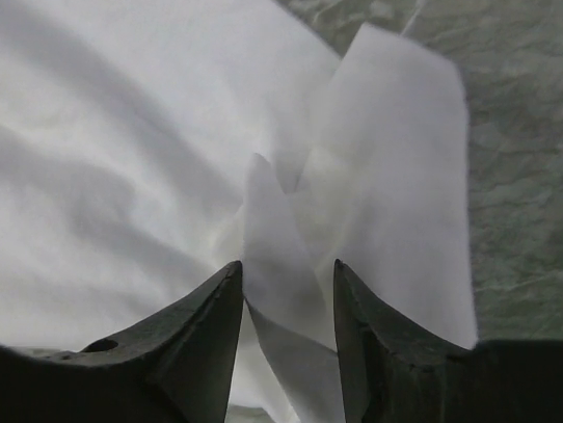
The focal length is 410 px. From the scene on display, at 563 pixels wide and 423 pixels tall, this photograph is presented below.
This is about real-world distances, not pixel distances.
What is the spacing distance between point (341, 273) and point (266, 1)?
3.97 inches

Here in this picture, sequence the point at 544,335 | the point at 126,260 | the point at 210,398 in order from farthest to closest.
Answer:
the point at 544,335 → the point at 126,260 → the point at 210,398

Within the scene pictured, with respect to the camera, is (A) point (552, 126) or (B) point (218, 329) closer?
(B) point (218, 329)

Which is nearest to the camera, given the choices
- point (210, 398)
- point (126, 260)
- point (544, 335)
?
point (210, 398)

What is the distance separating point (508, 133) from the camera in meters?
0.169

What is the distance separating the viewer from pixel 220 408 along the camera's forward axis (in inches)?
4.27

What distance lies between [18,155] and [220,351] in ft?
0.357

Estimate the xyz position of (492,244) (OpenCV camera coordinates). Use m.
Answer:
(0.100, 0.016, 0.187)

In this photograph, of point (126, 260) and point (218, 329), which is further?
point (126, 260)

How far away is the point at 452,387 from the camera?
0.124 ft

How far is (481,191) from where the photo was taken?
178mm

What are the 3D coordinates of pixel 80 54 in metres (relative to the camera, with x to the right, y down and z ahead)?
(-0.073, -0.057, 0.153)

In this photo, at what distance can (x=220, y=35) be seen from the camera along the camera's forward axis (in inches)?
6.01

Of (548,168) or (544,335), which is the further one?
(544,335)

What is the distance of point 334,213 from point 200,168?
57mm

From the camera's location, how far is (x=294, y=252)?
159mm

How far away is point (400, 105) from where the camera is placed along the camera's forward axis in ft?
0.527

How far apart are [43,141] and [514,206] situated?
0.199 meters

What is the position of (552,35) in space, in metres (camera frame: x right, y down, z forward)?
(0.107, -0.069, 0.156)

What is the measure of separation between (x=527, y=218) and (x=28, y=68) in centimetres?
21.6

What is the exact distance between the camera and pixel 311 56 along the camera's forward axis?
0.513ft

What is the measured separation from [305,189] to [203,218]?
4.3 cm

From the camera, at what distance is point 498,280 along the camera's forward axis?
0.194 m
